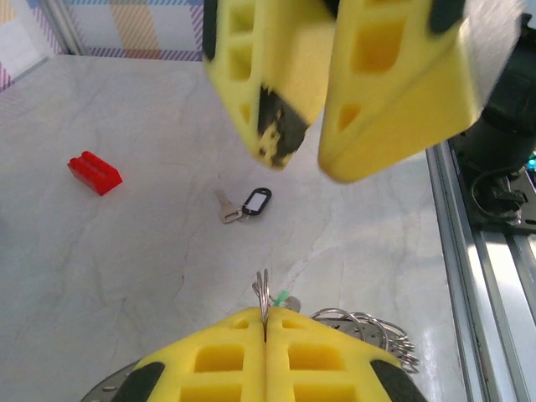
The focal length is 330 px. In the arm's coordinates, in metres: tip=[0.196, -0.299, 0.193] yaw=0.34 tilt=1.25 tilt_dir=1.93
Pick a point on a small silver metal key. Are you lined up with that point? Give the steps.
Small silver metal key: at (229, 213)
Where the gripper would land if it went straight down: below the picture
Gap right in the picture ~ -0.046 m
Gap up in the picture ~ 0.205 m
Picture right, in the arm's axes = (cos(yaw), sin(yaw)) = (cos(0.34), sin(0.34)) = (0.943, 0.333)
Picture up, in the arm's axes = (-sin(yaw), cos(yaw)) = (-0.333, 0.943)
Move = gap right * picture right + gap up * picture up = -0.046 * (0.943, 0.333) + 0.205 * (-0.333, 0.943) = (-0.112, 0.178) m
Goal = tip + move = (0.196, -0.299) + (-0.112, 0.178) = (0.084, -0.121) m
Distance to move = sqrt((-0.112)**2 + 0.178**2) = 0.210 m
Lined up (within 0.02 m)? 0.210 >= 0.02, so no
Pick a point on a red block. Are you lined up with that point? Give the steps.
Red block: at (88, 167)
Where the gripper would land if it went straight down: below the picture
Gap right in the picture ~ -0.216 m
Gap up in the picture ~ 0.265 m
Picture right, in the arm's axes = (cos(yaw), sin(yaw)) = (cos(0.34), sin(0.34)) = (0.943, 0.333)
Picture up, in the arm's axes = (-sin(yaw), cos(yaw)) = (-0.333, 0.943)
Move = gap right * picture right + gap up * picture up = -0.216 * (0.943, 0.333) + 0.265 * (-0.333, 0.943) = (-0.292, 0.178) m
Goal = tip + move = (0.196, -0.299) + (-0.292, 0.178) = (-0.096, -0.121) m
Distance to move = sqrt((-0.292)**2 + 0.178**2) = 0.342 m
Lined up (within 0.02 m)? 0.342 >= 0.02, so no
